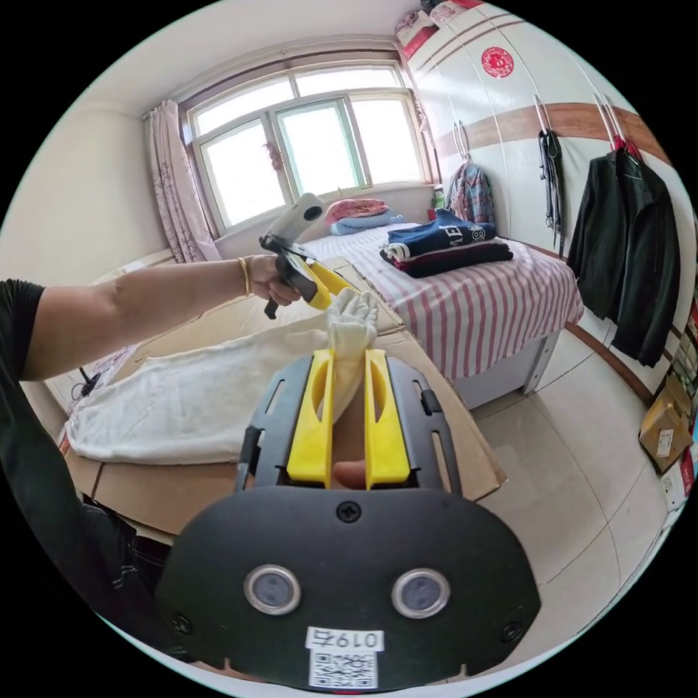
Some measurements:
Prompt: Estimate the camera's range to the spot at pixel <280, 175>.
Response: The spot at pixel <280, 175> sits about 263.9 cm away.

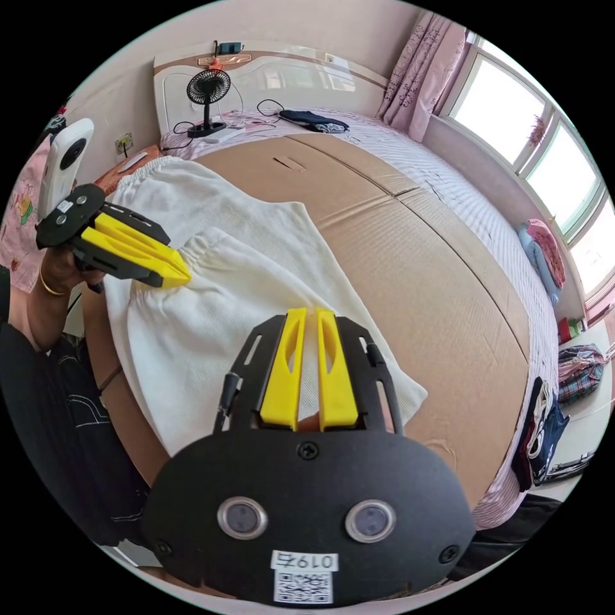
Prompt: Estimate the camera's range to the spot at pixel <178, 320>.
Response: The spot at pixel <178, 320> sits about 23.1 cm away.

